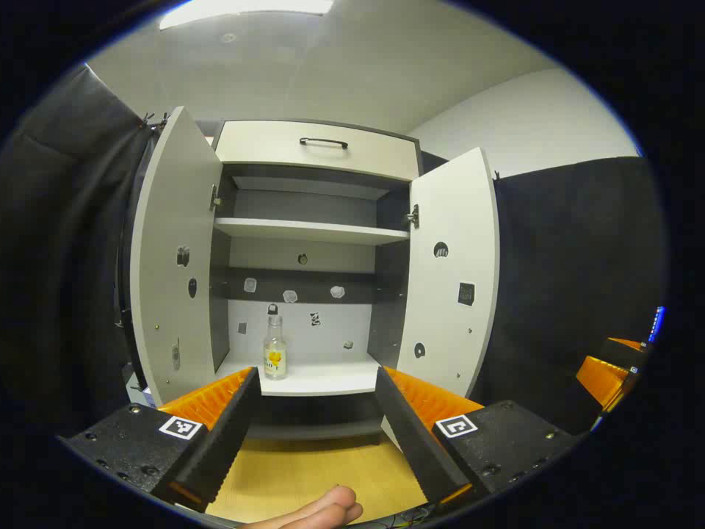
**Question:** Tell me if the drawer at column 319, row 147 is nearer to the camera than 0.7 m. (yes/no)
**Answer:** Yes

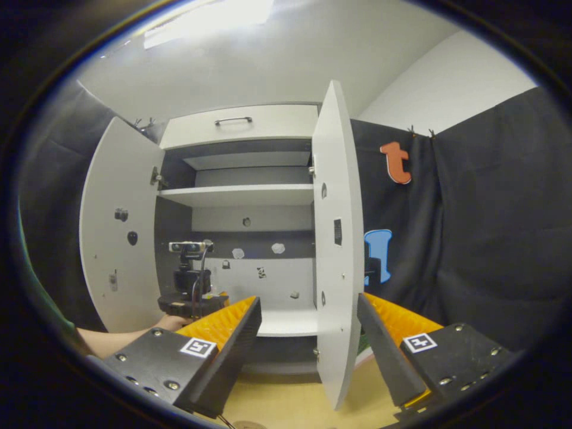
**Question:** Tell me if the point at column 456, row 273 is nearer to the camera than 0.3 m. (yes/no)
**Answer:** No

